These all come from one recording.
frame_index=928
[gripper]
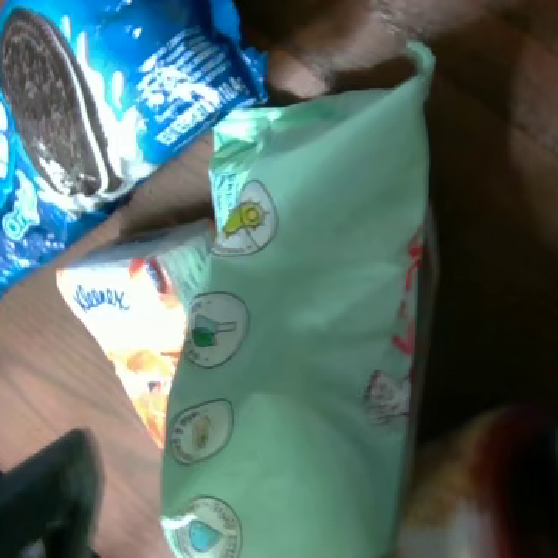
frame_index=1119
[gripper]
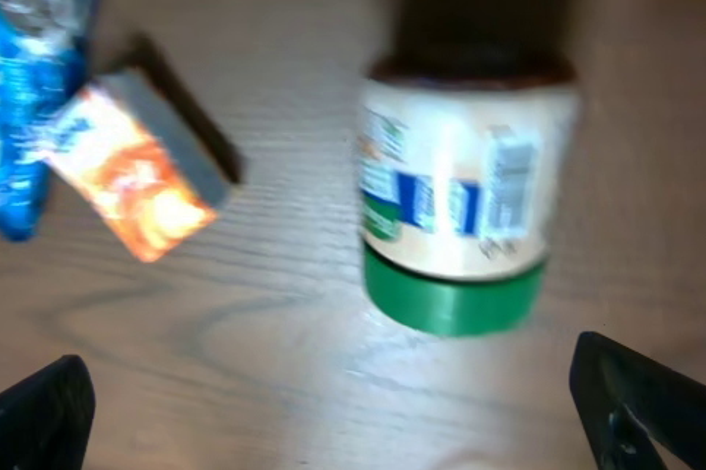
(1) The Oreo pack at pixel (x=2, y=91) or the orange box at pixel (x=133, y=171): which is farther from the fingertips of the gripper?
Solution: The Oreo pack.
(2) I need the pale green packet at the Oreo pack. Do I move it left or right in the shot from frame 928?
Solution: Left.
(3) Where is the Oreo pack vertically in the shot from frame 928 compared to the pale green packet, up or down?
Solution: Up.
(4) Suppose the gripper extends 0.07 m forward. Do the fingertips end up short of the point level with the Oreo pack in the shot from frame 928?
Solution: No.
